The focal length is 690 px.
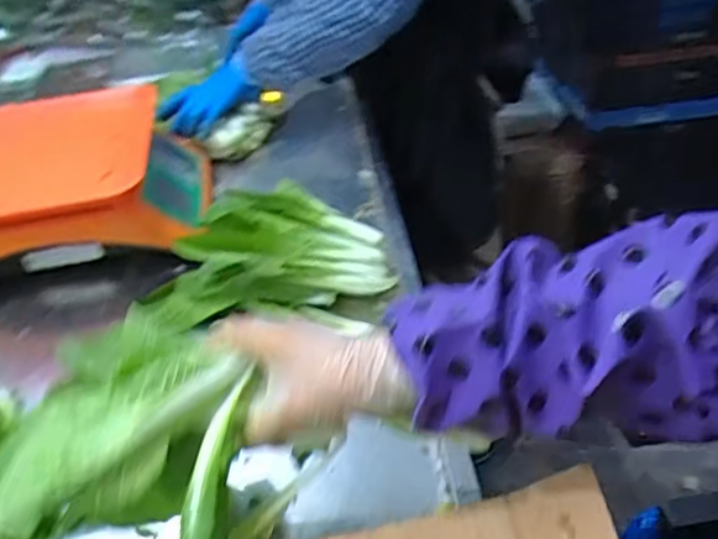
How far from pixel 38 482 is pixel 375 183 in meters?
0.549

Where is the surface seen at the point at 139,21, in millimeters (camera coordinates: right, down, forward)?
(-411, -462, 1288)

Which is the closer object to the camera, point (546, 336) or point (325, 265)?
point (546, 336)

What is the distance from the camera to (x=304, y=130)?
109.8cm

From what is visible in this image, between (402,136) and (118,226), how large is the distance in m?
0.487

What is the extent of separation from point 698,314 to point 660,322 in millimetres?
19

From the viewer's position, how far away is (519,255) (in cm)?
40.8

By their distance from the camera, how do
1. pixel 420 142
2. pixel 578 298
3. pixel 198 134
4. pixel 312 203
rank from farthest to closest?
pixel 420 142 > pixel 198 134 > pixel 312 203 > pixel 578 298

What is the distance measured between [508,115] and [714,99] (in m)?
0.439

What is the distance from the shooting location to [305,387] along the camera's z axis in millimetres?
414

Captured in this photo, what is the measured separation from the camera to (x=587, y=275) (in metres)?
0.373

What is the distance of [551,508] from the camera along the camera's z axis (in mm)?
443

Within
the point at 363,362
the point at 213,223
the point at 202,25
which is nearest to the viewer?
the point at 363,362

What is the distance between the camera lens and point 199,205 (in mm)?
834

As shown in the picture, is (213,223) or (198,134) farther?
(198,134)

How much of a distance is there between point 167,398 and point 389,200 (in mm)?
469

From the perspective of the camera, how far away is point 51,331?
733mm

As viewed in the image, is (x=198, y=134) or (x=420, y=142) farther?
(x=420, y=142)

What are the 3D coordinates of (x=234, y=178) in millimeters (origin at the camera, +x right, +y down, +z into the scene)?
(-163, -118, 903)

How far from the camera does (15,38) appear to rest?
1280mm

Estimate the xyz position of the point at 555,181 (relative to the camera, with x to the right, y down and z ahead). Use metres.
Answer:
(0.393, -0.177, 1.400)

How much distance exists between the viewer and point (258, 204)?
28.16 inches

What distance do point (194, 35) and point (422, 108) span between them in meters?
0.555
